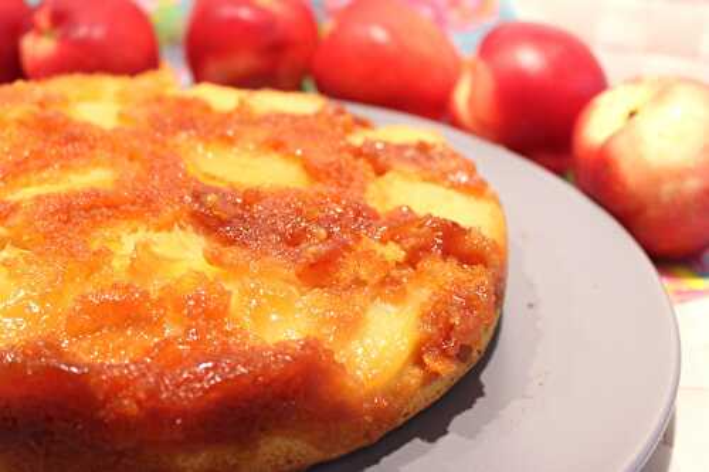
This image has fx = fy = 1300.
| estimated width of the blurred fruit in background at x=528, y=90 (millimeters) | 66 |
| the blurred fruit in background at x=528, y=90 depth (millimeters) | 575 |
